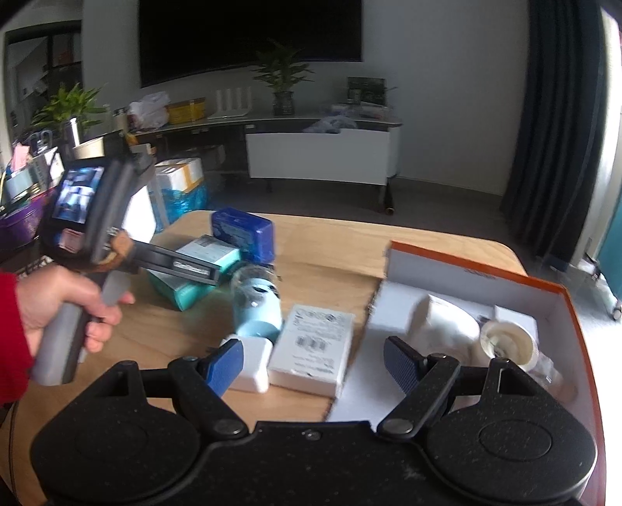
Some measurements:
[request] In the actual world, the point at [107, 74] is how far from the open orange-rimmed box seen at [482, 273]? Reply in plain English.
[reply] Straight line: 245 centimeters.
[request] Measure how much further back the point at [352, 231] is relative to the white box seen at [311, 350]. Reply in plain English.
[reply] Around 21 centimeters, I think.
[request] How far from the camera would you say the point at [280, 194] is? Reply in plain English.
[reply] Approximately 152 centimeters.
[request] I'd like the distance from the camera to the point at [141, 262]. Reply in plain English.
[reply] 20 centimeters or so.
